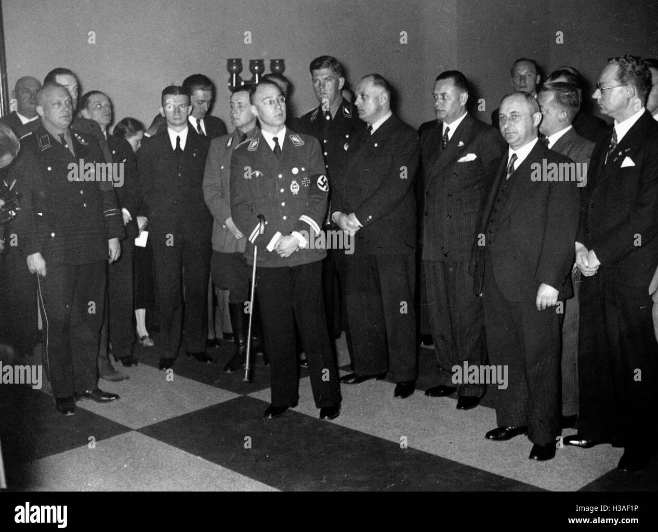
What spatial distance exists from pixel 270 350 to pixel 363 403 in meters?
0.62

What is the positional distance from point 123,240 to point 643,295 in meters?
3.01

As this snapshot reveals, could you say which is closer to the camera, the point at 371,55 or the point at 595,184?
the point at 595,184

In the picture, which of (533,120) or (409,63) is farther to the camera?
(409,63)

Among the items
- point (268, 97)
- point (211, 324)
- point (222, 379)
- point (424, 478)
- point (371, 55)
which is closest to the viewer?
point (424, 478)

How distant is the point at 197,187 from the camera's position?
4.50m

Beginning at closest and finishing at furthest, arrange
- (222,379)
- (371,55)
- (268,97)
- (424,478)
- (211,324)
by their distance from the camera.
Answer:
(424,478) < (268,97) < (222,379) < (211,324) < (371,55)

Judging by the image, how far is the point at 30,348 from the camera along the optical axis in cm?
478

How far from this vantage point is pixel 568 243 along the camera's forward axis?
2.93m

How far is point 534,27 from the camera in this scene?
7504 millimetres

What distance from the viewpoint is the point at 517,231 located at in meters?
3.03

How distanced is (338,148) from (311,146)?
0.83 metres

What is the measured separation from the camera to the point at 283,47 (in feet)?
22.4

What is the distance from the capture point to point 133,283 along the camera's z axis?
16.6 ft

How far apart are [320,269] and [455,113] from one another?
3.64 ft

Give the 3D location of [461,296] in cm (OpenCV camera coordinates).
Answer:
(70, 16, 377)

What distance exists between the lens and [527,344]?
3047 millimetres

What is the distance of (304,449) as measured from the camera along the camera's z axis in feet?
10.3

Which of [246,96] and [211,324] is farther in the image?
[211,324]

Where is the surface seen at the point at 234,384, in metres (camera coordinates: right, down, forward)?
(-0.55, 0.69, 4.16)

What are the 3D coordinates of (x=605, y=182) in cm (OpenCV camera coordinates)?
(115, -35, 297)

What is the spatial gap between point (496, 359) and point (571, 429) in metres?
0.56

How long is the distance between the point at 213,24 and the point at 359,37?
175 centimetres
